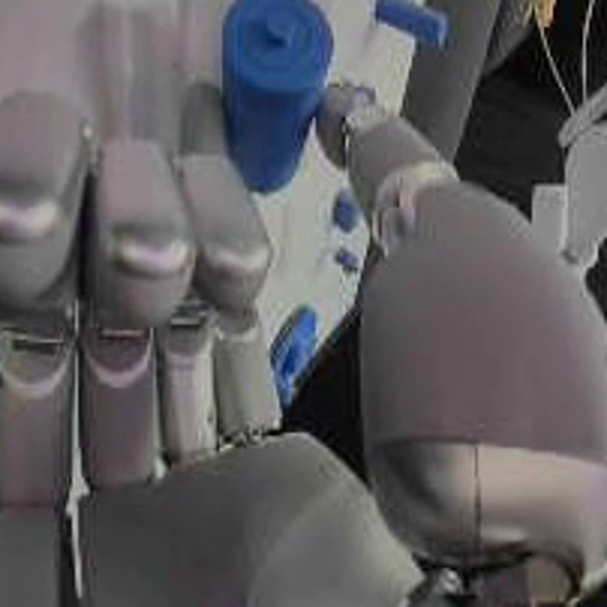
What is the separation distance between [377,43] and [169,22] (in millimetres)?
166

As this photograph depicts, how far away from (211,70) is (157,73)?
0.085 ft

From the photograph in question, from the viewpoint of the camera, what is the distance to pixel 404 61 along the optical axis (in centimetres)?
29.6

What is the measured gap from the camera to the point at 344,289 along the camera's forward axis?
1.396 feet

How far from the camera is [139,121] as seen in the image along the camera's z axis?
5.00 inches

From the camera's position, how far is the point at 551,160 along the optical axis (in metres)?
1.764

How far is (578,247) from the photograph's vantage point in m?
0.314

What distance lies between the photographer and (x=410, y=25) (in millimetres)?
203

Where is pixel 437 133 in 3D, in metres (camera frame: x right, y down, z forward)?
(0.183, -0.178, 0.507)

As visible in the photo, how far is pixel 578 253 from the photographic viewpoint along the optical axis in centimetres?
31.7

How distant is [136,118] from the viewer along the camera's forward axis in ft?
0.411

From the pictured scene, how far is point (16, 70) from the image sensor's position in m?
0.084

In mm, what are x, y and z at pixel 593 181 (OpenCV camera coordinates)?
(254, -73, 294)

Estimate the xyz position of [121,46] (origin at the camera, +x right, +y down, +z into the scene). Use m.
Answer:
(-0.058, -0.063, 0.107)
